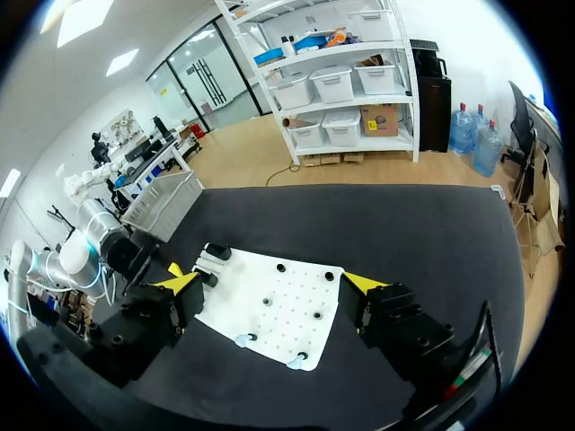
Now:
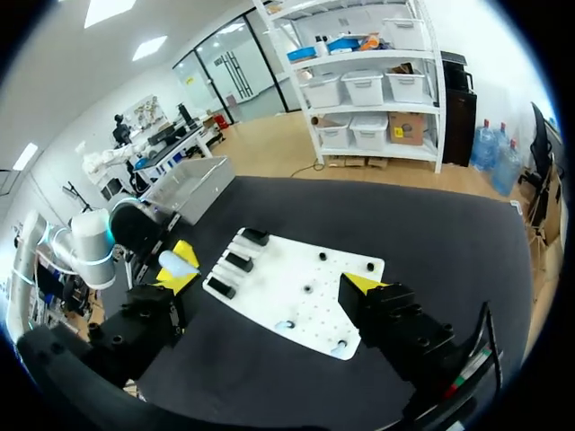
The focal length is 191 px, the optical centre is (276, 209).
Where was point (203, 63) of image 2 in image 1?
[176, 73]
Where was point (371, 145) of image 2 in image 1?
[345, 140]
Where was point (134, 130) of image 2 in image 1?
[112, 147]
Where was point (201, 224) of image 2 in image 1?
[173, 242]
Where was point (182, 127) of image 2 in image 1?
[158, 141]
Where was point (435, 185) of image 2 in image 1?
[413, 177]
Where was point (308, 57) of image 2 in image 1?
[276, 59]
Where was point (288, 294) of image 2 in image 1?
[250, 307]
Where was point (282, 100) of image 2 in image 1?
[256, 103]
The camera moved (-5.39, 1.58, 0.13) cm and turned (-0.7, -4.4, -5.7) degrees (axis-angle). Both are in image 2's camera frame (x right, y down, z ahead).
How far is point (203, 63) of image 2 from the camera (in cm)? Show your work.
Same point in image 1: (176, 73)
Lens distortion: too large to triangulate
Depth by eye ≈ 319.5 cm
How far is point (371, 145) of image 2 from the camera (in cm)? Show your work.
Same point in image 1: (345, 140)
Lens distortion: too large to triangulate
Depth by eye ≈ 137.3 cm
